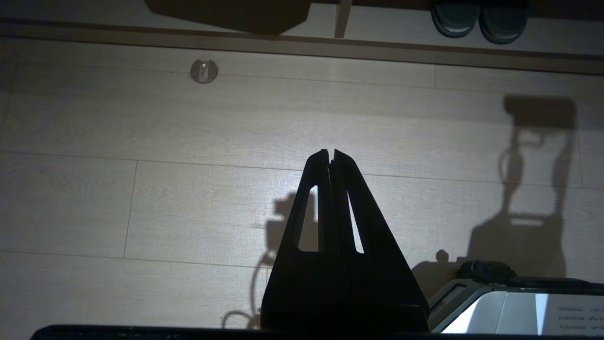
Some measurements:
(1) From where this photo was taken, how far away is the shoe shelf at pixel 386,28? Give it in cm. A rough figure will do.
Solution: About 60cm
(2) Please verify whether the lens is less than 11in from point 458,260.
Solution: Nope
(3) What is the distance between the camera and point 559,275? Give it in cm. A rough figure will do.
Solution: About 61cm
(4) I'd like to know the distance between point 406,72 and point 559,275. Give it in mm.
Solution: About 515mm
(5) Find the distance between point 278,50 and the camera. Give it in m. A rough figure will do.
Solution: About 0.65m
